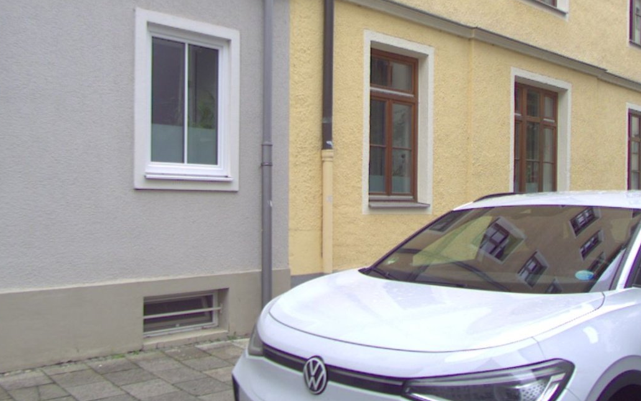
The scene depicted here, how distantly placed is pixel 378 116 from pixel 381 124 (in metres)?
0.11

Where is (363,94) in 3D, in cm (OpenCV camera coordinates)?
(51, -125, 757)

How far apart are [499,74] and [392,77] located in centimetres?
216

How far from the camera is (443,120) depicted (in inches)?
342

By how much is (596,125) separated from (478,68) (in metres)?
3.84

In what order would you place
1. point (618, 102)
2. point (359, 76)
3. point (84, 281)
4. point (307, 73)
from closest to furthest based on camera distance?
1. point (84, 281)
2. point (307, 73)
3. point (359, 76)
4. point (618, 102)

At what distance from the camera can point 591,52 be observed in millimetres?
11723

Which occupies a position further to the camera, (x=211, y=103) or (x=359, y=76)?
(x=359, y=76)

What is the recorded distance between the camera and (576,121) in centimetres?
1123

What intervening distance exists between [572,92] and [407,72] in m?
3.99

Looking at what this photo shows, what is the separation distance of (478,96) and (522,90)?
1.58 meters

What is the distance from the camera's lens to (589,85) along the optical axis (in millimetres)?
11493

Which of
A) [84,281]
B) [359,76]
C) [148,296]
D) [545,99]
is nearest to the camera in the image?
[84,281]

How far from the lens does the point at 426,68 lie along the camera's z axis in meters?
8.56

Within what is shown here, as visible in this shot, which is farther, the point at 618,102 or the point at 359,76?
the point at 618,102

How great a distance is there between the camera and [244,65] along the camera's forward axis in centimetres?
640

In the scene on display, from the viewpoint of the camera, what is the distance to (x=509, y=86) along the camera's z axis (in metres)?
9.74

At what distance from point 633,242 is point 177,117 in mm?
4351

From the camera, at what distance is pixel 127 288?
5.47 m

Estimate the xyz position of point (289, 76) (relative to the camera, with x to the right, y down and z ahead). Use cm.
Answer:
(-34, -132, 680)

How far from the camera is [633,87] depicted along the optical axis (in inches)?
513

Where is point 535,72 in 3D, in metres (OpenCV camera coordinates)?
(3.50, -2.00, 10.23)

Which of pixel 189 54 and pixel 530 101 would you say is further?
pixel 530 101
